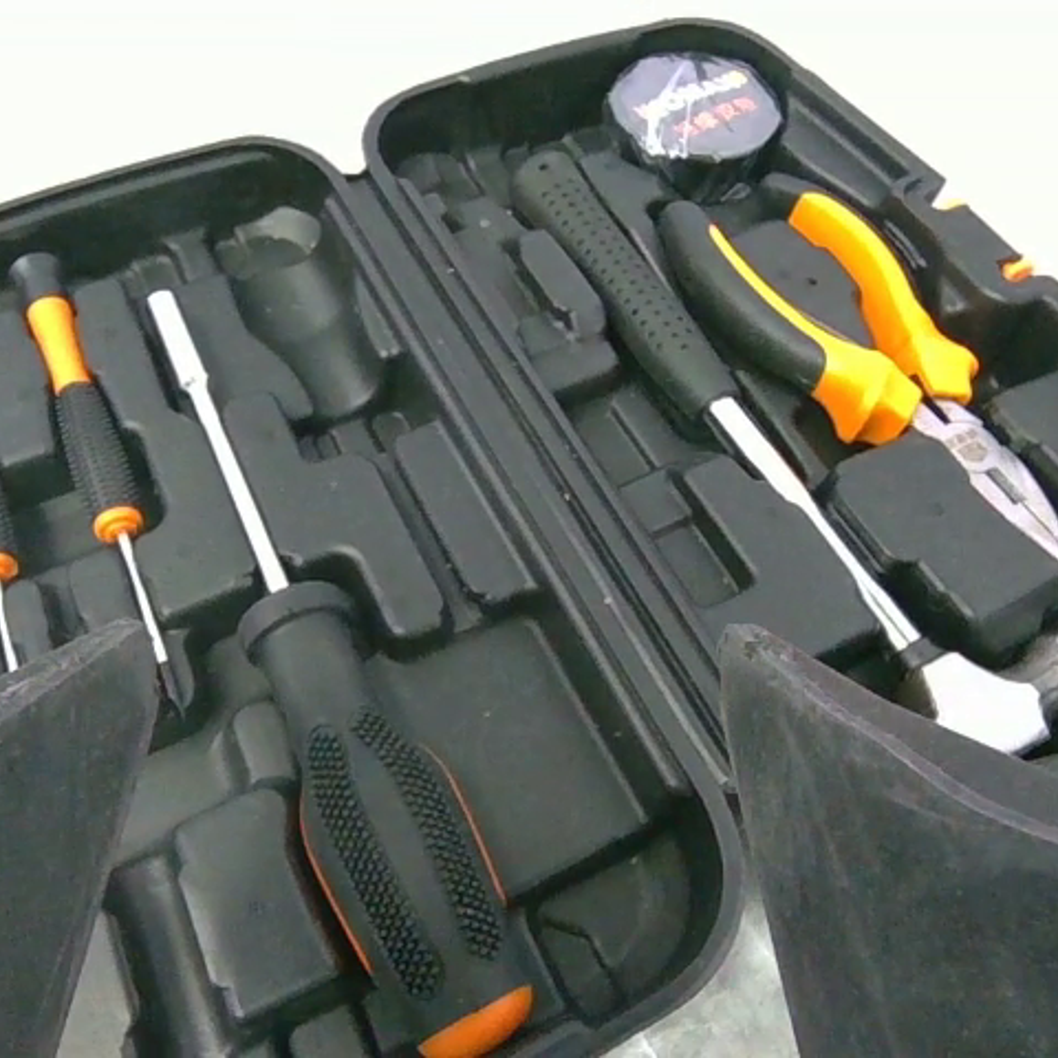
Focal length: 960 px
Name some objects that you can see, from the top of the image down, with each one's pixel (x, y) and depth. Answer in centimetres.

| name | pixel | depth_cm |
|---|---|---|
| black and orange screwdriver | [91, 441] | 23.2 |
| black and orange screwdriver | [391, 840] | 17.3 |

